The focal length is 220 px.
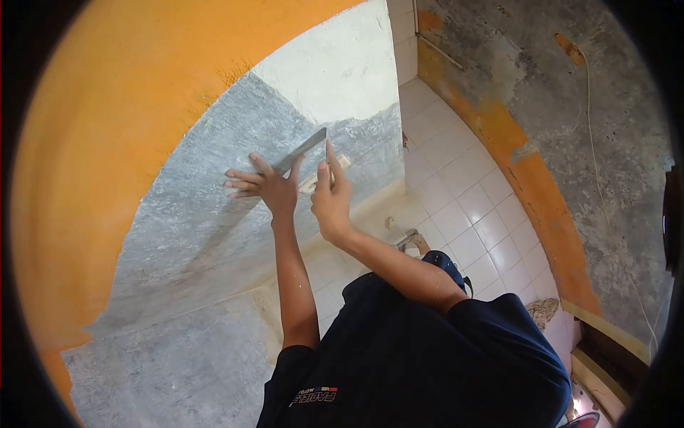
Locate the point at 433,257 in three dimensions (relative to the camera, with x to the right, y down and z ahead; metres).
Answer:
(0.233, 0.096, 0.544)

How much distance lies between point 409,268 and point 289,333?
253 millimetres

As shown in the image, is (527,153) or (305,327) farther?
(527,153)

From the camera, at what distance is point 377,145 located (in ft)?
2.008

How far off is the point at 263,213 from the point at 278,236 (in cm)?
19.9

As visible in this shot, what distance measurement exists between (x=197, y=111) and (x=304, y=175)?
0.351m

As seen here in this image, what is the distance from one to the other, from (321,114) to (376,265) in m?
0.279

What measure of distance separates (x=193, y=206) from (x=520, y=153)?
1.896m

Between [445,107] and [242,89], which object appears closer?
[242,89]

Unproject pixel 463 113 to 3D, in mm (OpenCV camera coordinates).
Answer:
(1068, -981, 1620)

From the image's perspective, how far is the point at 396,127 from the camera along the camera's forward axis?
1.814 feet

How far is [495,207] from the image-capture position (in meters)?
1.686

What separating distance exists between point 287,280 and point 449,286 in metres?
0.303

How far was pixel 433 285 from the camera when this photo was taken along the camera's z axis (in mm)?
347

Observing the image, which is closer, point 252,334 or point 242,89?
point 242,89

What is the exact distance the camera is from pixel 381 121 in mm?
482

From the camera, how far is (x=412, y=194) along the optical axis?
6.313 feet

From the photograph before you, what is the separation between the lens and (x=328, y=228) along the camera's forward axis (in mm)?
349

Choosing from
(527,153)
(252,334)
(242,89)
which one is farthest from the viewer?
(252,334)

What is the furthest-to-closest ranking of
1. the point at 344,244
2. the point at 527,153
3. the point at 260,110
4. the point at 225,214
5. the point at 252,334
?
the point at 252,334, the point at 527,153, the point at 225,214, the point at 344,244, the point at 260,110

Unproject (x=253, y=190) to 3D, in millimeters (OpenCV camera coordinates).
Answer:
(-196, -64, 435)

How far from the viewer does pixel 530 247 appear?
4.956 feet

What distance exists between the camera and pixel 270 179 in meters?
0.430
